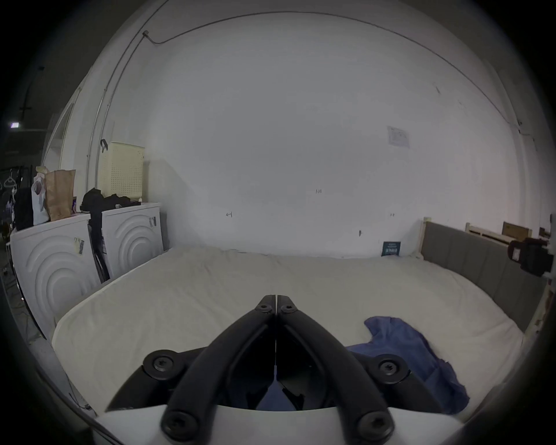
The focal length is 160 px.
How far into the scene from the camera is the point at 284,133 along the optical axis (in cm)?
106.7

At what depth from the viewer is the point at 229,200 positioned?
1.182m

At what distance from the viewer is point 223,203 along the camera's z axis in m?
1.191

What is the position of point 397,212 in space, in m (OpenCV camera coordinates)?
(0.943, -0.087, 1.083)

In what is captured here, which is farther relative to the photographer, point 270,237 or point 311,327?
point 270,237

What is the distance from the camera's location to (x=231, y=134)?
1.096 meters

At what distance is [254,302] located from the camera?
59.0 cm

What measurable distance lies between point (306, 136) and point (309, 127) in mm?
76

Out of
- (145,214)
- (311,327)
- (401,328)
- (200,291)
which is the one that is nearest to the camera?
(311,327)

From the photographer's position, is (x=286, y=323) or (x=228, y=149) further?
(x=228, y=149)

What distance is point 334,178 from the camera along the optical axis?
3.582ft

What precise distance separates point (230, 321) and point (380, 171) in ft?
4.266

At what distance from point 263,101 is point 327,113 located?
483 millimetres

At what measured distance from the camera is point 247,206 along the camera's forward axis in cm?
117.8

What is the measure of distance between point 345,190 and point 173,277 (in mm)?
1187

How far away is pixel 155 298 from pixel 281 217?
915 mm

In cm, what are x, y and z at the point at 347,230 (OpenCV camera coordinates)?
(50.4, 5.1, 114.3)

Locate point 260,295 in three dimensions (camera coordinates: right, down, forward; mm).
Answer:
(-75, 297, 642)

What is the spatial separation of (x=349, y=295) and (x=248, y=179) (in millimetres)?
971

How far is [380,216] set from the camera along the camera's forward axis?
1.103 m

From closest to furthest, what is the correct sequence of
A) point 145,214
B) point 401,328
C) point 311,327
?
point 311,327 → point 401,328 → point 145,214

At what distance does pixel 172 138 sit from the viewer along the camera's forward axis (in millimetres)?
1137

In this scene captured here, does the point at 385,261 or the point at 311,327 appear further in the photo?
the point at 385,261
